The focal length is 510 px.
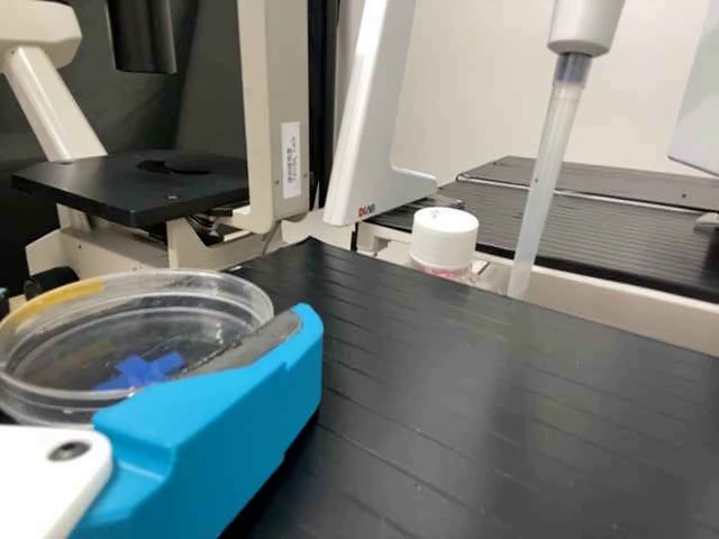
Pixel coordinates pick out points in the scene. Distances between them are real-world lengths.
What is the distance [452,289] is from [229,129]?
1106mm

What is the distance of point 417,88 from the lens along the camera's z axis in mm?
1256

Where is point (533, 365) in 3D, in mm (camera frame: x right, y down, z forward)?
(70, 39, 204)

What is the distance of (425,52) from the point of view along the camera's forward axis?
1219mm

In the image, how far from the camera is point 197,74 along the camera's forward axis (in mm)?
1140

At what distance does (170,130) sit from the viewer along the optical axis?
1.11 m

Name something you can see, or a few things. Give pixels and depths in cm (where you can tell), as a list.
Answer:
- black counter [472, 416]: 17.2 cm
- pipette [544, 170]: 28.7 cm
- petri dish [215, 298]
- white-capped bottle [444, 238]: 29.2 cm
- blue cross [139, 371]

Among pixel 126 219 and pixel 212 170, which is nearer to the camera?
pixel 126 219

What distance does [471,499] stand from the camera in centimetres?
13.8

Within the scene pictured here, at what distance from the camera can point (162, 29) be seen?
1.331 feet

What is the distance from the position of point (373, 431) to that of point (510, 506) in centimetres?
4.5

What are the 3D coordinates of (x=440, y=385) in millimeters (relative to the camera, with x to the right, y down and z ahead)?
(30, 43, 187)

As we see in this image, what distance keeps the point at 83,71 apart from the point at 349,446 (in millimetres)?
978

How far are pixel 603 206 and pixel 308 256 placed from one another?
0.36 metres

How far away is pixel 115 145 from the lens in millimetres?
1000

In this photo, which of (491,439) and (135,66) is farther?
(135,66)

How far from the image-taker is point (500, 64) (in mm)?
1131
